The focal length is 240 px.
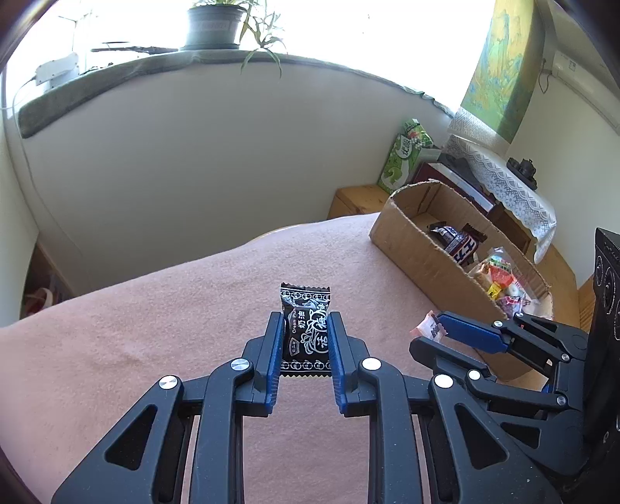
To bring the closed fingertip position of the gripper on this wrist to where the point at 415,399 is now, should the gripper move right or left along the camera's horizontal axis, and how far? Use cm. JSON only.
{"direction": "right", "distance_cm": 3.7}

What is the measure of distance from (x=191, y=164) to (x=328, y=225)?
0.398m

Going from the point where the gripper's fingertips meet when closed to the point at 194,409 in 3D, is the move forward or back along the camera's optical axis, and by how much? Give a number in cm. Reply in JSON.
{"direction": "back", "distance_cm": 6.6}

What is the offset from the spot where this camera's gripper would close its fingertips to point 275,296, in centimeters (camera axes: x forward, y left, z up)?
(7.7, 2.6, 0.1)

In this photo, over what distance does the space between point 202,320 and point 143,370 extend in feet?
0.221

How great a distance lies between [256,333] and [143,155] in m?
0.474

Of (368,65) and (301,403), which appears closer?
(301,403)

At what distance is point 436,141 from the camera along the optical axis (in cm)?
91.7

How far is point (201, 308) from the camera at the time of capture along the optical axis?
185 millimetres

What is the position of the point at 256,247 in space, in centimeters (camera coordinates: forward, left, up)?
(24.3, 5.0, 1.0)

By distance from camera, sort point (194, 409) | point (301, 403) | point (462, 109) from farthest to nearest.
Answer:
point (462, 109)
point (301, 403)
point (194, 409)

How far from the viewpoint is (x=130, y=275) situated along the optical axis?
1.920ft

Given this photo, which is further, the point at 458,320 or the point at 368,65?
the point at 368,65

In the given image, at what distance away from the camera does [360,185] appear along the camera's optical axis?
2.959 ft

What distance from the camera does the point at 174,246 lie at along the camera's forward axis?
622mm

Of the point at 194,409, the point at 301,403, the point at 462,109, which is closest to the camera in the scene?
the point at 194,409

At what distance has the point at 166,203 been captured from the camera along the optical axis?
515 millimetres

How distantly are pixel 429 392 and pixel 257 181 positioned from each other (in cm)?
65.0

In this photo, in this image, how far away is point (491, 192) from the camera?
86.8 centimetres

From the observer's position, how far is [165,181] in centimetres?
47.3

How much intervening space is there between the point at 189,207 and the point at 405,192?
524mm

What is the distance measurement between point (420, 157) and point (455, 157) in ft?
1.396

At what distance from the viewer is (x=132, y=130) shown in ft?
1.122

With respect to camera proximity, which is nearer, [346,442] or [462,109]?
[346,442]

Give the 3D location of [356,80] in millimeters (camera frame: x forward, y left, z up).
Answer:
(530, -146, 504)

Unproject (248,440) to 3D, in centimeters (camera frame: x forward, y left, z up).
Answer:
(12.5, 3.9, -12.5)

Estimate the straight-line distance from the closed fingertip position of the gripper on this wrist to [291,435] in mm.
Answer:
90
